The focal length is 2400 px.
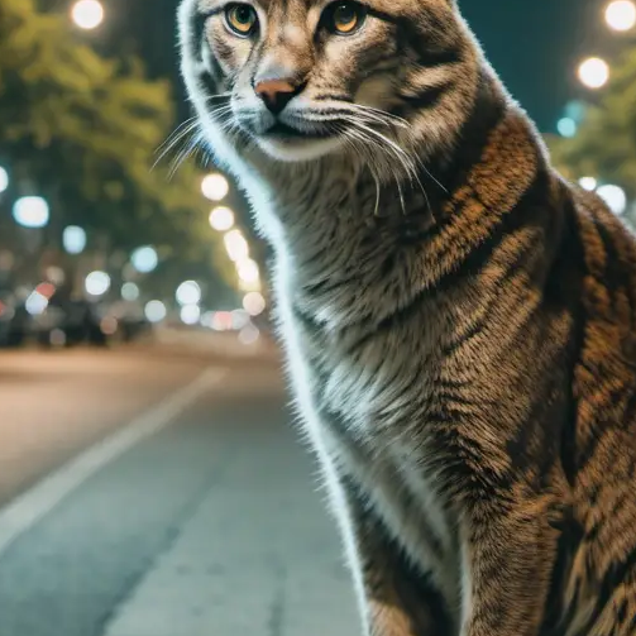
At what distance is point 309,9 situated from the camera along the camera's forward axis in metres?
4.37

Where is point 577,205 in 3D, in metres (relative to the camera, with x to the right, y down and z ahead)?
(0.51, -0.22, 4.74)

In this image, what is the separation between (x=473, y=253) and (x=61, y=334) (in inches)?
2146

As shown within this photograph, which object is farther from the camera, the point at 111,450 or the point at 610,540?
the point at 111,450

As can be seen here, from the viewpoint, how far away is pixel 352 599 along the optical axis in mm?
9070

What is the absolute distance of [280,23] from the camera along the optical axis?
4384 mm

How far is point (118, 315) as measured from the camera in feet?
224

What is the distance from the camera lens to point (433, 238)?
14.8ft

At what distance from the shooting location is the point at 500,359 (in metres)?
4.41

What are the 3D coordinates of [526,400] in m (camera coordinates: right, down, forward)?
(0.38, 0.15, 4.39)

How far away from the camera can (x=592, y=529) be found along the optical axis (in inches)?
177

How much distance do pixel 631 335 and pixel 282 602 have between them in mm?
4681

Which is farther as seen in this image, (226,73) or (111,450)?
(111,450)

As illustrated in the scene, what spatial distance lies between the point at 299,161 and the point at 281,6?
0.95 feet

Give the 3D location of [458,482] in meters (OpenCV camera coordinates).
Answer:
(0.26, 0.30, 4.45)

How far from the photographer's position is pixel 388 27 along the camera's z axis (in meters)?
4.37

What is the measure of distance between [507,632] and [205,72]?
1.23m

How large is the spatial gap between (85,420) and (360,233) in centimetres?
1646

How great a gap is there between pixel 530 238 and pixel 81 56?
229ft

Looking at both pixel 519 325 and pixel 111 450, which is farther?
pixel 111 450

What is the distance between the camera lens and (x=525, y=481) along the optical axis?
440 cm
